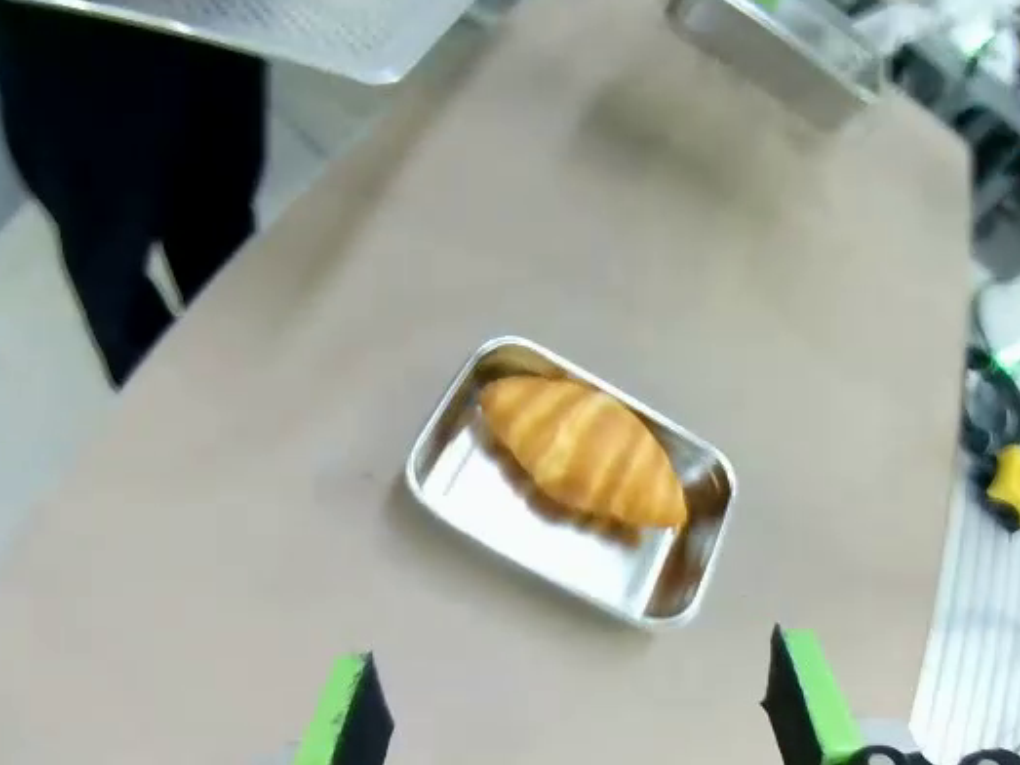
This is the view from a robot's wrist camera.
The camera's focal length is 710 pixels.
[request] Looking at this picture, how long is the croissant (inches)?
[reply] ~5.2 inches
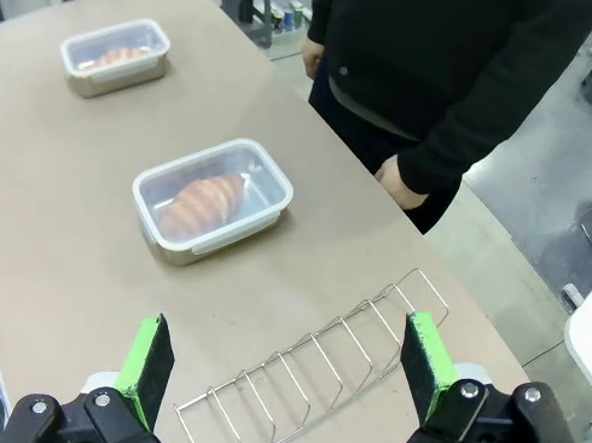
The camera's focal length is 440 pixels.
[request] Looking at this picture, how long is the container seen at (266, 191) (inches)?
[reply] ~7.8 inches
